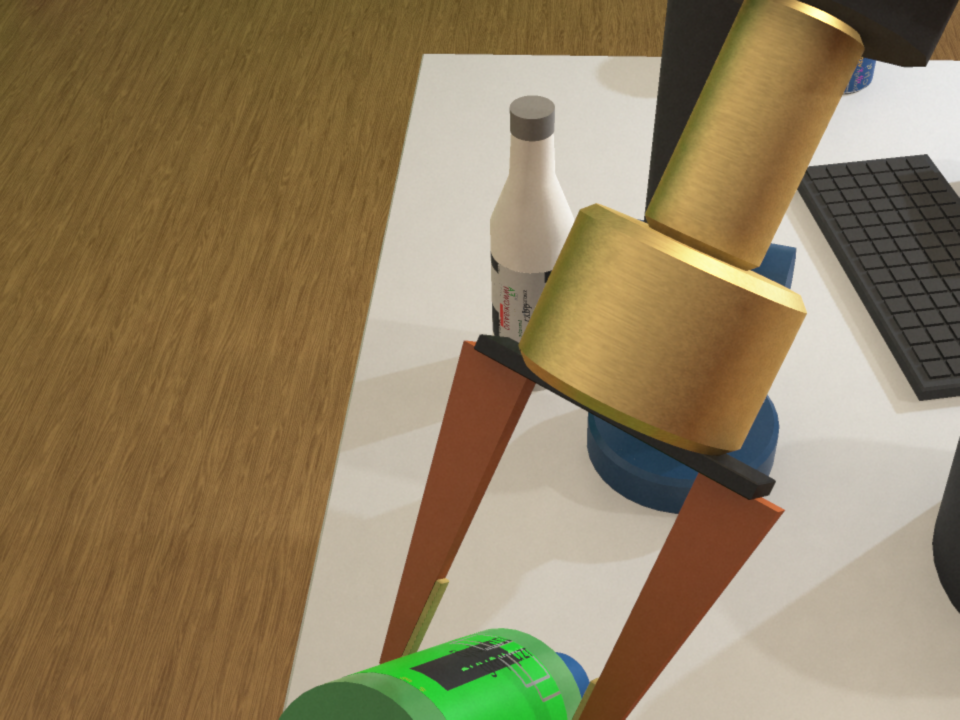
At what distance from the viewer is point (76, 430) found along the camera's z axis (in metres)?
2.304

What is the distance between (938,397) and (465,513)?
0.622 meters

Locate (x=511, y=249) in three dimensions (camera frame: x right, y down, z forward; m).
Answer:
(0.022, -0.077, 0.895)

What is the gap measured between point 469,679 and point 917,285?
740 millimetres

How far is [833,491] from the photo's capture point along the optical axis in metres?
0.898

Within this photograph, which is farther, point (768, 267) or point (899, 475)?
point (899, 475)

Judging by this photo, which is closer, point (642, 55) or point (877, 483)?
point (877, 483)

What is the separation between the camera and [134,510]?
7.081ft

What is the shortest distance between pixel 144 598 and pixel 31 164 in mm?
1345

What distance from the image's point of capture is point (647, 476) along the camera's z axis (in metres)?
0.869

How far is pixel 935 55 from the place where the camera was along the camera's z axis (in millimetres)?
3221

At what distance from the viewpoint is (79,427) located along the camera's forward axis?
7.577ft

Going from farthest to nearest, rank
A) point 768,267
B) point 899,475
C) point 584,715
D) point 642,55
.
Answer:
point 642,55, point 899,475, point 768,267, point 584,715

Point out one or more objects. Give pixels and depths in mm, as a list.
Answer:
- bottle [526,219]: 882 mm

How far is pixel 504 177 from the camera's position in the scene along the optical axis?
1.197 m

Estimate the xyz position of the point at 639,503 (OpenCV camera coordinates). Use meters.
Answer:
(0.110, 0.099, 0.888)

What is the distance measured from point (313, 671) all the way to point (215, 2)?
3046 mm

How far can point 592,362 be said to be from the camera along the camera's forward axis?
38.8cm
